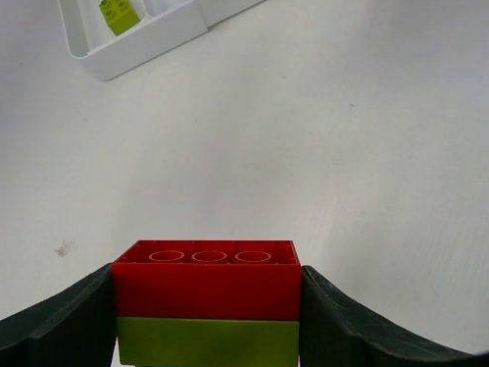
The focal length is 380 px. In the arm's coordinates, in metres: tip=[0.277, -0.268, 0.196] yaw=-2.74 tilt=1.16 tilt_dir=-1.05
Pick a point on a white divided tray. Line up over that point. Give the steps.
White divided tray: pixel (175, 16)
Where the gripper would land: (204, 274)
Error right in the image: about -0.073 m
Error up in the image: about 0.265 m
Image right, in the arm's axes = (cos(yaw), sin(yaw)) = (cos(-2.74), sin(-2.74)) = (-0.920, -0.391)
Image up, in the arm's axes = (-sin(yaw), cos(yaw)) = (0.391, -0.920)
Move = error right * image right + error up * image up = -0.073 * (-0.920, -0.391) + 0.265 * (0.391, -0.920) = (0.171, -0.215) m
Target = tip + move = (0.277, -0.268) + (0.171, -0.215) = (0.448, -0.483) m
Length of the move = sqrt(0.171^2 + (-0.215)^2) = 0.275 m
Lined up before the move (within 0.02 m)? 0.275 >= 0.02, so no
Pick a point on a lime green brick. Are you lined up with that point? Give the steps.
Lime green brick: pixel (232, 344)
Where the gripper would land: (204, 274)
Error right in the image: about 0.014 m
Error up in the image: about -0.026 m
Image right, in the arm's axes = (cos(yaw), sin(yaw)) = (cos(-2.74), sin(-2.74)) = (-0.920, -0.391)
Image up, in the arm's axes = (-sin(yaw), cos(yaw)) = (0.391, -0.920)
Move = error right * image right + error up * image up = 0.014 * (-0.920, -0.391) + (-0.026) * (0.391, -0.920) = (-0.023, 0.018) m
Target = tip + move = (0.277, -0.268) + (-0.023, 0.018) = (0.254, -0.250) m
Length of the move = sqrt((-0.023)^2 + 0.018^2) = 0.029 m
Lined up (within 0.02 m)? 0.029 >= 0.02, so no
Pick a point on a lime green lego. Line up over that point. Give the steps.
Lime green lego: pixel (121, 16)
Where the gripper would land: (204, 274)
Error right in the image: about -0.141 m
Error up in the image: about 0.295 m
Image right, in the arm's axes = (cos(yaw), sin(yaw)) = (cos(-2.74), sin(-2.74)) = (-0.920, -0.391)
Image up, in the arm's axes = (-sin(yaw), cos(yaw)) = (0.391, -0.920)
Move = error right * image right + error up * image up = -0.141 * (-0.920, -0.391) + 0.295 * (0.391, -0.920) = (0.245, -0.216) m
Target = tip + move = (0.277, -0.268) + (0.245, -0.216) = (0.522, -0.484) m
Length of the move = sqrt(0.245^2 + (-0.216)^2) = 0.327 m
Lined up before the move (within 0.02 m)? 0.327 >= 0.02, so no
